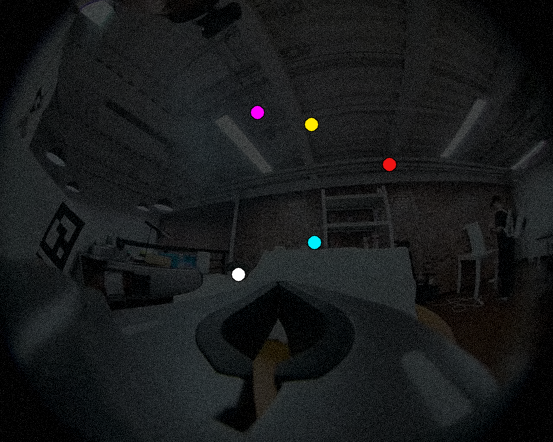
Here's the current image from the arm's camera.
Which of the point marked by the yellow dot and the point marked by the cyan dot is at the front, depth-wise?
It's the point marked by the yellow dot.
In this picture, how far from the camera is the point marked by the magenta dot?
It's 1.64m away.
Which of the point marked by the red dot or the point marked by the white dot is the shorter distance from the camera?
Pretty sure it's the point marked by the red dot.
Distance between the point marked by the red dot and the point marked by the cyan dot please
I'd say 2.07m.
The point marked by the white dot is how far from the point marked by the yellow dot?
It's about 3.44m.
